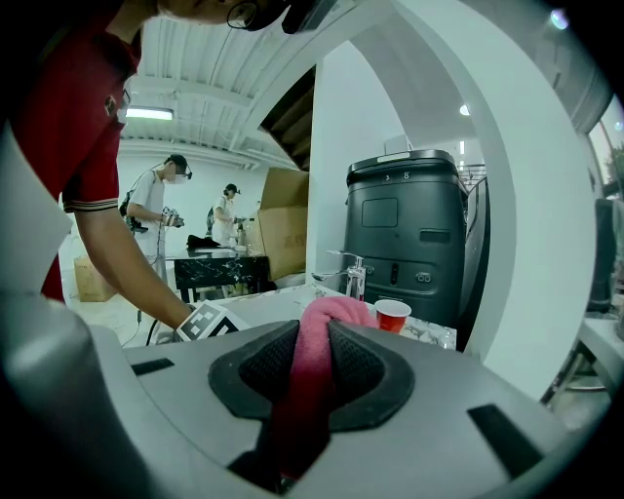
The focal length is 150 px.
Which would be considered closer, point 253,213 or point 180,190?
point 253,213

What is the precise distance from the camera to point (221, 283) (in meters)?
0.711

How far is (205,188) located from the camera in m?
2.630

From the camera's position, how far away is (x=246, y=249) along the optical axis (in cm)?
112.6

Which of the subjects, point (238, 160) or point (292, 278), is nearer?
point (292, 278)

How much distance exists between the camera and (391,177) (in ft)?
1.773

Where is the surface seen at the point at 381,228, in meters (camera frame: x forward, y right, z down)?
(0.577, 0.283, -0.081)

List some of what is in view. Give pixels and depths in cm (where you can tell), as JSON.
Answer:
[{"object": "chrome tap", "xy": [352, 273], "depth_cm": 30.4}, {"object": "pink cloth", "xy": [331, 311]}]

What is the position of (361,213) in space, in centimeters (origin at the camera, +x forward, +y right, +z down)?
(64.3, 21.6, -15.5)

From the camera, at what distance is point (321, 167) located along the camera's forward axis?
831 mm

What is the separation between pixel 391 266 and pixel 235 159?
357.2cm

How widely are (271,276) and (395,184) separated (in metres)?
0.842

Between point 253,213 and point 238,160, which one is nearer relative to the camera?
point 253,213

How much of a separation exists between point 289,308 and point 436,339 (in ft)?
1.264

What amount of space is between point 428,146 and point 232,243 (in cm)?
464.0

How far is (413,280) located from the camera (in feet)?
1.619

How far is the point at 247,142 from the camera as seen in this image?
2.331m

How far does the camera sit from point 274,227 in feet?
3.048
